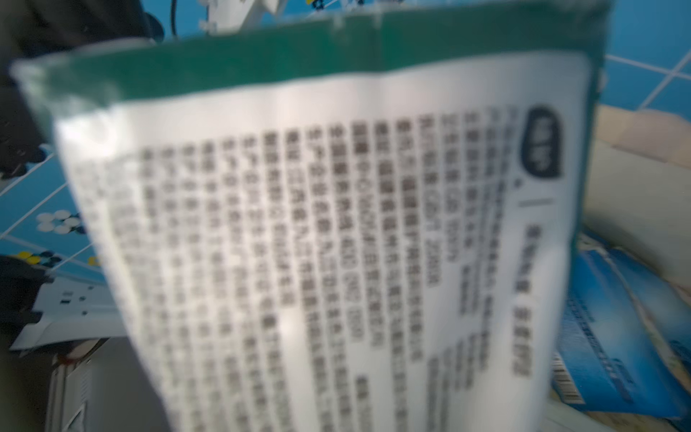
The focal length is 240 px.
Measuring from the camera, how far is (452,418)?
0.06 m

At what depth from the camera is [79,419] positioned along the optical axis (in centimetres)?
55.7

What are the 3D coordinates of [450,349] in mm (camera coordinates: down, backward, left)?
(30, -57, -22)

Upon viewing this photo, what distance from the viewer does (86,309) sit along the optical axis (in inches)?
12.58

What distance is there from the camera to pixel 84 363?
628mm

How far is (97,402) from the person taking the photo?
565 millimetres

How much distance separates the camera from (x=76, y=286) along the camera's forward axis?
0.32 m

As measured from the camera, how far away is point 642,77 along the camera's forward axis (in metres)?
0.38

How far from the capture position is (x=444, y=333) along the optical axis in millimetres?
56

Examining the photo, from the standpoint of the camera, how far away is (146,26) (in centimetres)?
18.3
